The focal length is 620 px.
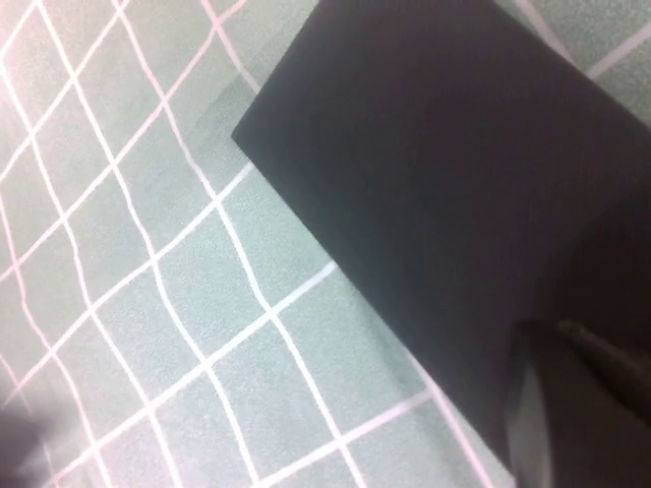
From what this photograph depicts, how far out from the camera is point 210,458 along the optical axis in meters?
0.236

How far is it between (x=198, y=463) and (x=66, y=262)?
0.366 ft

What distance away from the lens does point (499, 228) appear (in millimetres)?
157

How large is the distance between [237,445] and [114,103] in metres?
0.149

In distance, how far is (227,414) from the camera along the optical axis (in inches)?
9.09

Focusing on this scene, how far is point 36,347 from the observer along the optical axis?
297 mm

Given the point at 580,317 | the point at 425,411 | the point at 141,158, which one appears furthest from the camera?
the point at 141,158

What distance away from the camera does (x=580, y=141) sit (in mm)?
147

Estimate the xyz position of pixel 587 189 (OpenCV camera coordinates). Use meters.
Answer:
(0.062, -0.016, 0.146)

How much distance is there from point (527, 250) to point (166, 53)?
16.3cm

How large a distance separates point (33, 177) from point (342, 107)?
18.5cm

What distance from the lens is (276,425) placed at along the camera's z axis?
218mm

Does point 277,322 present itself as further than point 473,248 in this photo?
Yes

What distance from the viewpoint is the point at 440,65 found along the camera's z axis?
0.162 metres

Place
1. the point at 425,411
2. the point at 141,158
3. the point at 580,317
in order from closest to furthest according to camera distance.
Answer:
the point at 580,317
the point at 425,411
the point at 141,158

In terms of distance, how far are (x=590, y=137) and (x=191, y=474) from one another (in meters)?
0.187

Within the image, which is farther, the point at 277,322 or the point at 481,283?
the point at 277,322

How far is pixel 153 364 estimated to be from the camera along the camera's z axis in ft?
0.829

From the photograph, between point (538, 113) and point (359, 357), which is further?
point (359, 357)

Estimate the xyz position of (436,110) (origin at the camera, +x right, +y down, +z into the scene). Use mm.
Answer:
(30, -39, 164)

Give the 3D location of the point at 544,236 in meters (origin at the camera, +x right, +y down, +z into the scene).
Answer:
(0.054, -0.005, 0.151)

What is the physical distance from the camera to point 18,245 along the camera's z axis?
302 millimetres
